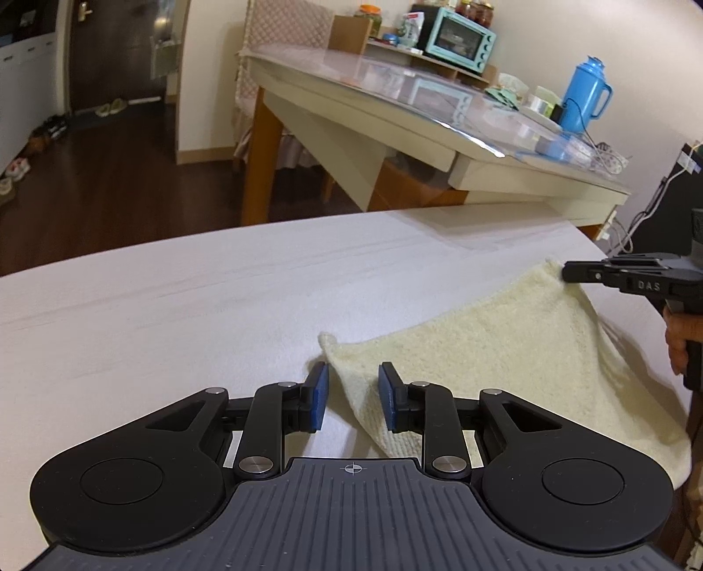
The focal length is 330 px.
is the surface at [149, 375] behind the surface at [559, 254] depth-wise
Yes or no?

No

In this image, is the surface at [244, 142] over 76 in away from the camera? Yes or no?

No

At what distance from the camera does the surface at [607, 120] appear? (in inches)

~37.3 in

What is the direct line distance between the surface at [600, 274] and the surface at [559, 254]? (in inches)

~3.9 in

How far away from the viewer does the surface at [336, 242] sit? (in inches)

~10.5 in

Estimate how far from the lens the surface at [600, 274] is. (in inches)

~10.7 in

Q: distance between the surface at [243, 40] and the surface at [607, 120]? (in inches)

~64.1 in

